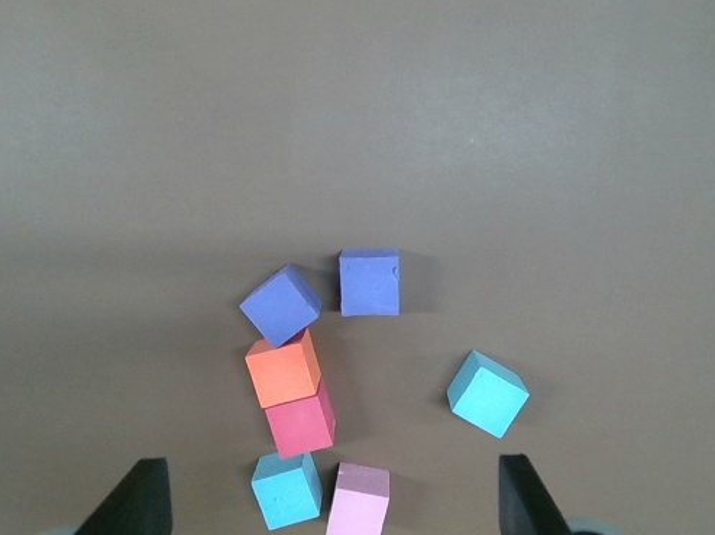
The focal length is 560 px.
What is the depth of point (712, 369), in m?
0.628
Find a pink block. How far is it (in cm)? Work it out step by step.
Position in the image: (361, 492)
Opposite edges: (334, 499), (386, 510)
Size in the image = sqrt((386 - 334)^2 + (510 - 499)^2) = 53 px
Actual size ≈ 5.8 cm
Depth = focal length * actual size / size in the image = 560 * 5.8 / 53 = 61.3 cm
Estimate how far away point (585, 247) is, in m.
0.613
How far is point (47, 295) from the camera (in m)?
0.638
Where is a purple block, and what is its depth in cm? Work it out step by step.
Position in the image: (284, 304)
Opposite edges: (264, 283), (301, 330)
Size in the image = sqrt((301 - 264)^2 + (330 - 283)^2) = 60 px
Actual size ≈ 6.0 cm
Depth = focal length * actual size / size in the image = 560 * 6.0 / 60 = 56.0 cm
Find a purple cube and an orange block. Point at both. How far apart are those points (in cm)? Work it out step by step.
Purple cube: at (371, 272), depth ≈ 56.3 cm
Orange block: at (284, 372), depth ≈ 58.3 cm
Offset across the image ≈ 13.8 cm
Depth offset = 58.3 - 56.3 = 2.0 cm
Distance = sqrt(offset across the image^2 + depth offset^2) = sqrt(13.8^2 + 2.0^2) = 13.9 cm
